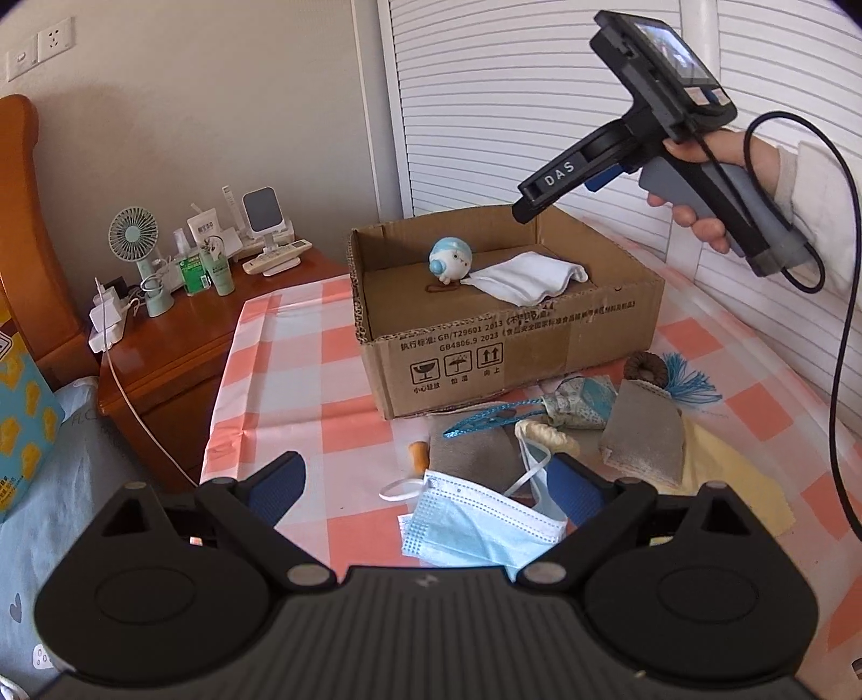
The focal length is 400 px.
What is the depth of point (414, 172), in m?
0.944
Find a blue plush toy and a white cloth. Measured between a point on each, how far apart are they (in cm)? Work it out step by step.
Blue plush toy: pixel (450, 258), depth ~ 40.6 cm
White cloth: pixel (528, 278), depth ~ 40.4 cm
Difference across the image ~ 8.3 cm
Depth difference = 40.6 - 40.4 = 0.2 cm
Total distance = sqrt(difference across the image**2 + depth difference**2) = sqrt(8.3**2 + 0.2**2) = 8.3 cm
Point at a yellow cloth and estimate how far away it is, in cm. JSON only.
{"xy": [710, 460], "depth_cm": 22.9}
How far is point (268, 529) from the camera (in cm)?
7.0
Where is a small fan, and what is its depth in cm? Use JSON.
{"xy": [133, 234], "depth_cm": 54.9}
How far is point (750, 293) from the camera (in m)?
0.386
